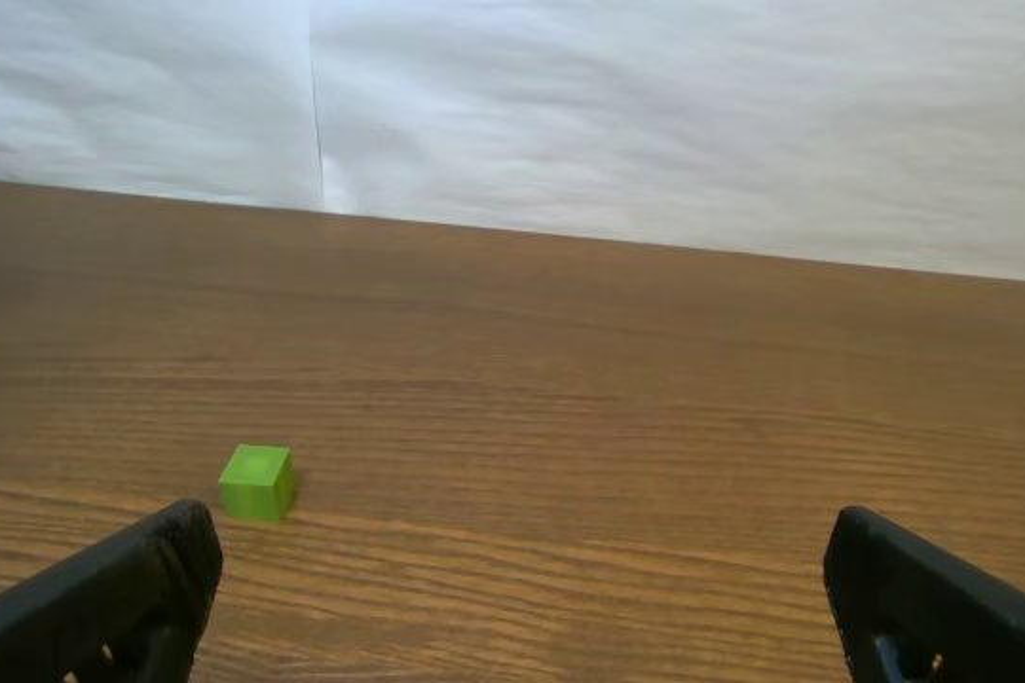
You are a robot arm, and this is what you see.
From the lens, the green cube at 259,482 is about 11.6 in away.
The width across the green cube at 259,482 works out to 1.4 in.
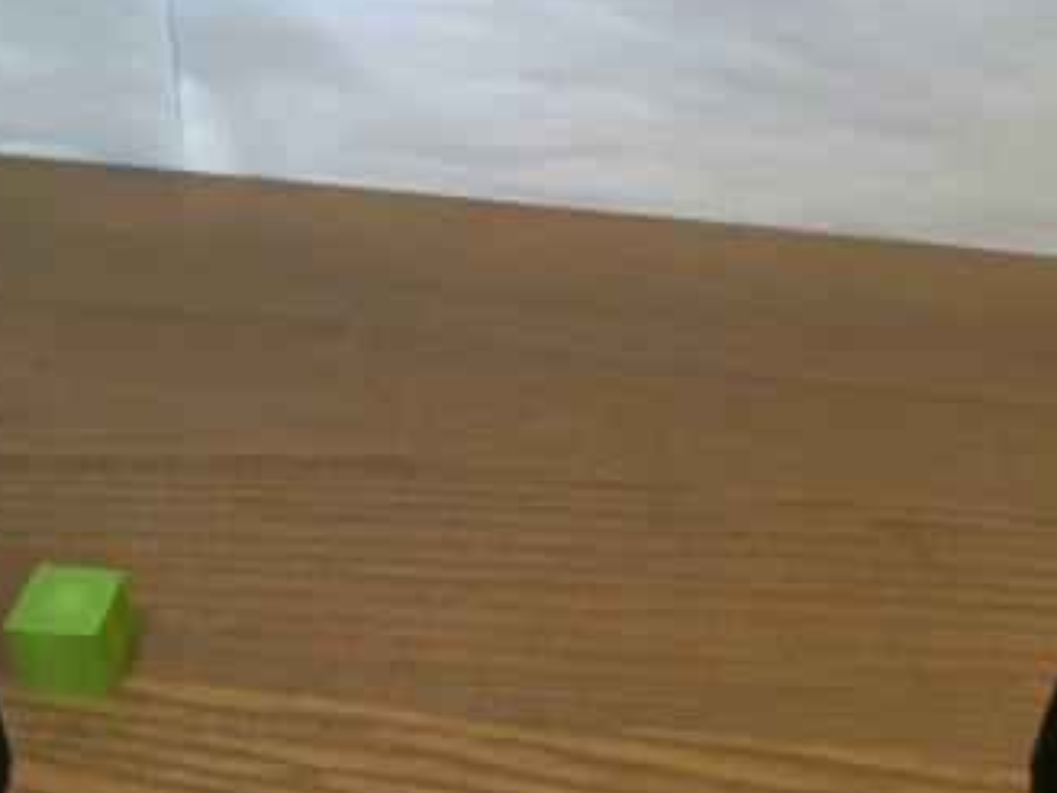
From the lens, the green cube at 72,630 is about 11.6 in away.
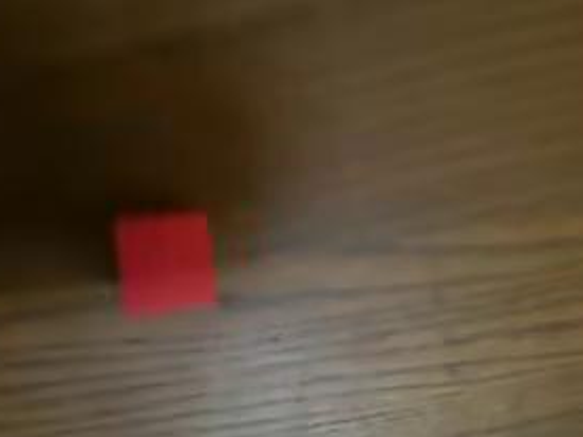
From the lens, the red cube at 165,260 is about 8.3 in away.
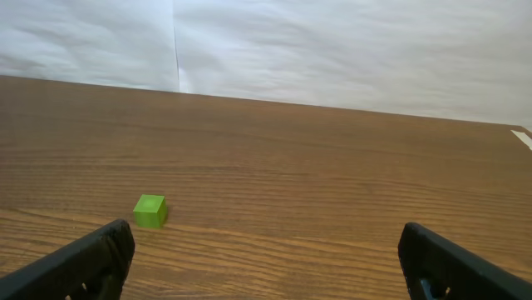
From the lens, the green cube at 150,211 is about 11.6 in away.
